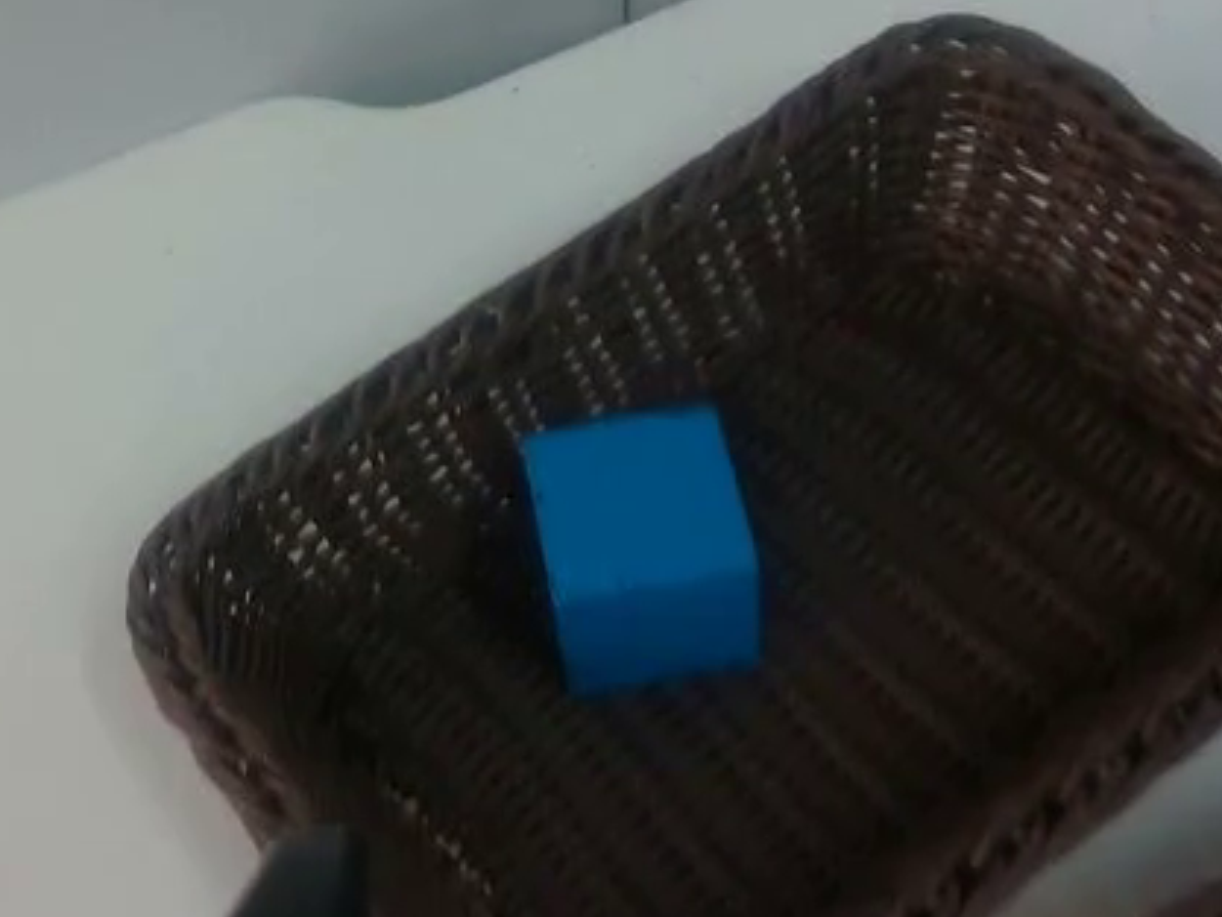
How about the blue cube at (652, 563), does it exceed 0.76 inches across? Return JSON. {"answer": true}
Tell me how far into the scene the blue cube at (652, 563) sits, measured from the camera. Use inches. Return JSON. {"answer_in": 16.6}
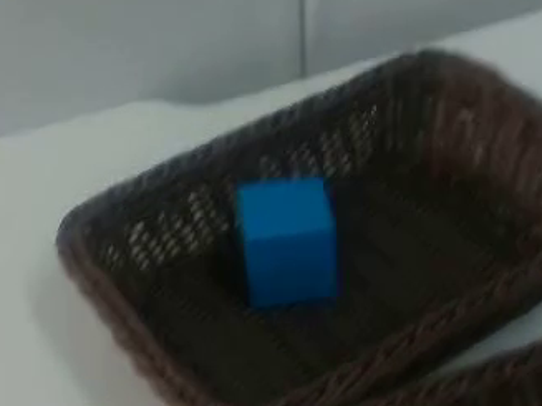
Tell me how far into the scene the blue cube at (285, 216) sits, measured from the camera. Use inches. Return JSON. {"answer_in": 21.5}
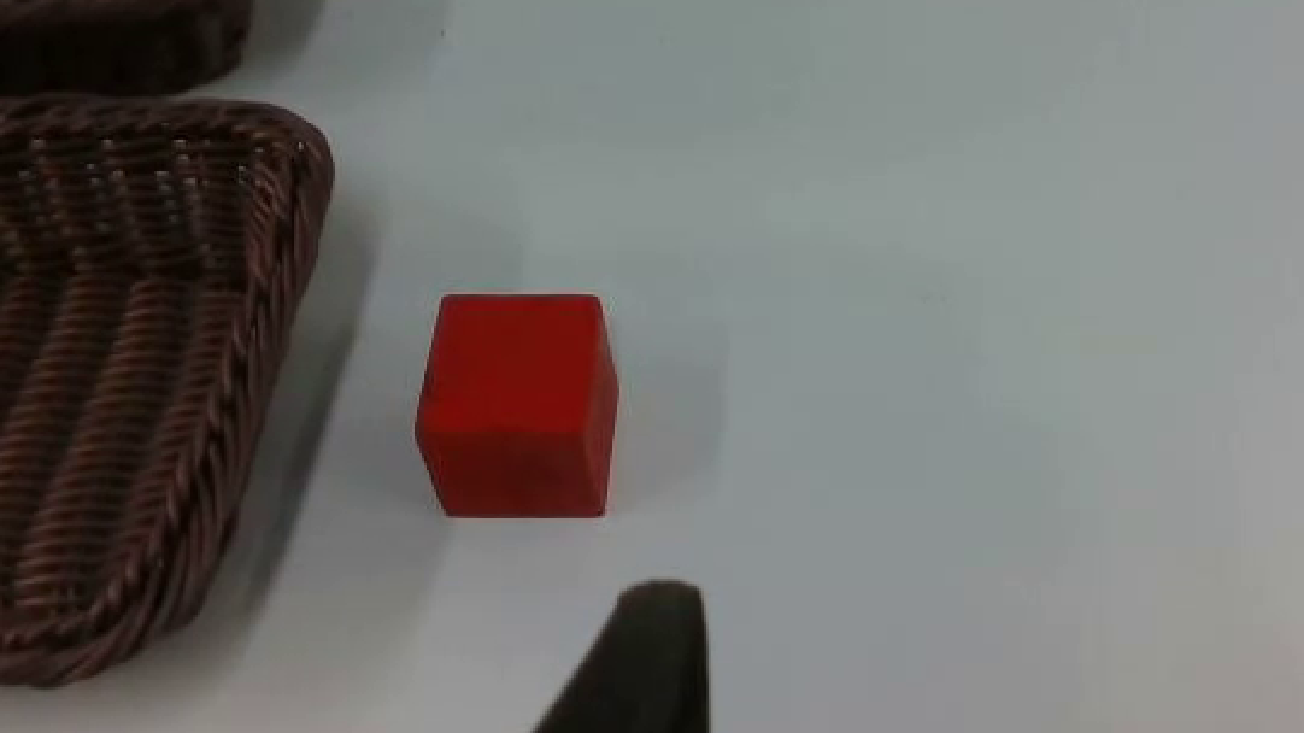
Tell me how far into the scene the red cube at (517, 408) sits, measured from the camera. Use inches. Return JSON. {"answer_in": 16.3}
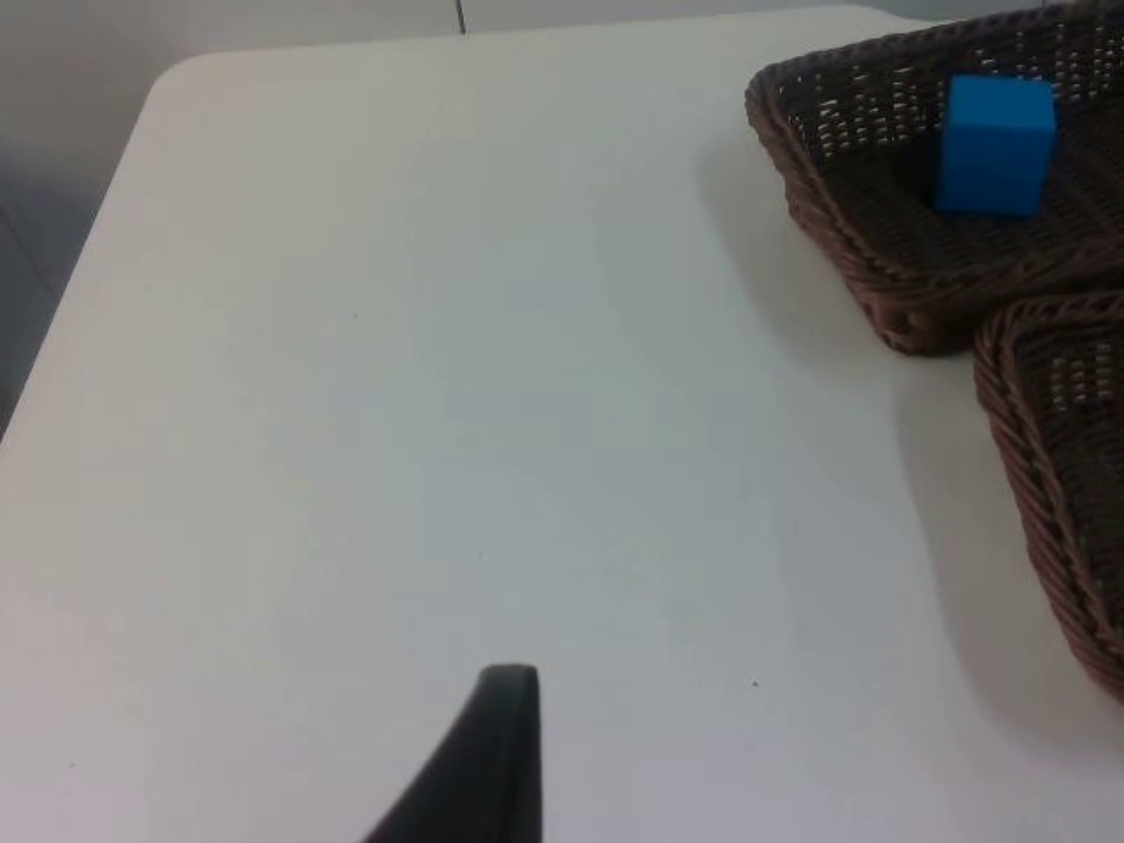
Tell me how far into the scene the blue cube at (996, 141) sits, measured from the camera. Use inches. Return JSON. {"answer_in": 20.7}
